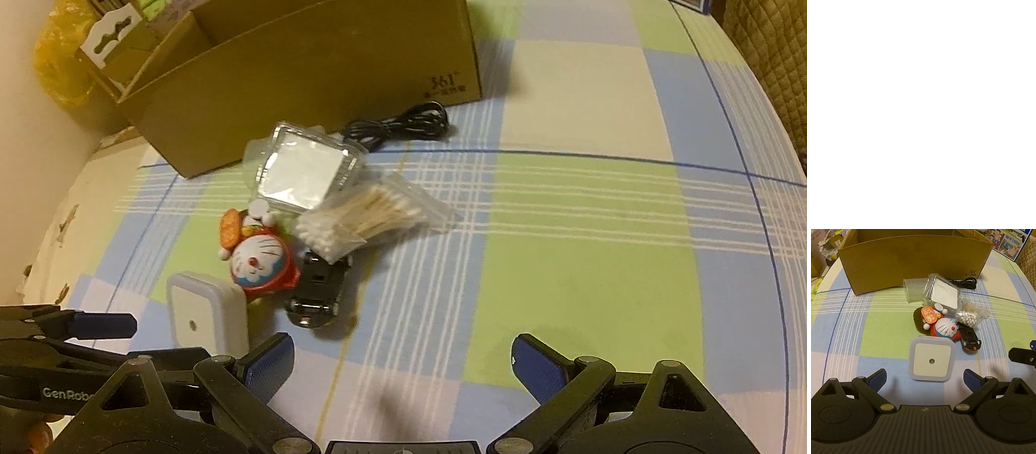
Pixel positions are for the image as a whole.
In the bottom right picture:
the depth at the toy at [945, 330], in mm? Somewhere near 194 mm.
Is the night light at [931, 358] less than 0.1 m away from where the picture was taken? No
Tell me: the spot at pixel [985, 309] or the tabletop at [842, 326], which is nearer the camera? The closer one is the tabletop at [842, 326].
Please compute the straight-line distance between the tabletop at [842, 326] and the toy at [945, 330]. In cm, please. Best guess: 20.2 cm.
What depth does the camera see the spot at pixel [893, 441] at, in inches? 1.5 in from the camera.
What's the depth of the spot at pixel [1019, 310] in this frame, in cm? The depth is 29.7 cm.
